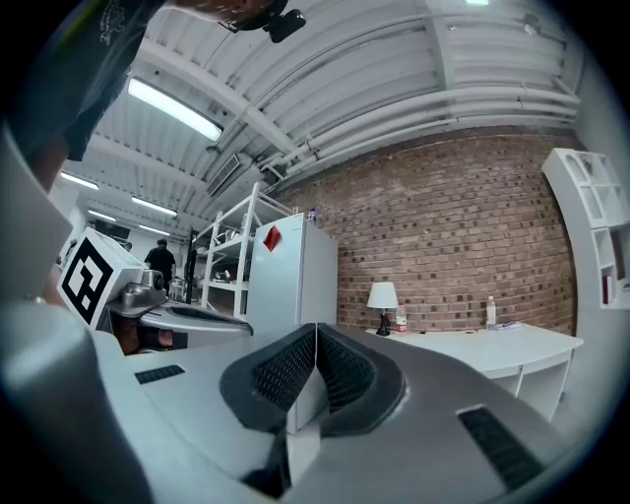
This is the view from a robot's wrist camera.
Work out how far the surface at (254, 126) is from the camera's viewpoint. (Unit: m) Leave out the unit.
1.30
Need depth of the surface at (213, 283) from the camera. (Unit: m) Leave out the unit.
1.43
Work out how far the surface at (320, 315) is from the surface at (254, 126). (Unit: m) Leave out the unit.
2.00
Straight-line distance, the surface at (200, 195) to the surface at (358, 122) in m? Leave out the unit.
3.38
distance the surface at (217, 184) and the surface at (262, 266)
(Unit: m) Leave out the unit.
2.05
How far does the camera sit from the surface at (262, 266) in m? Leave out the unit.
1.02
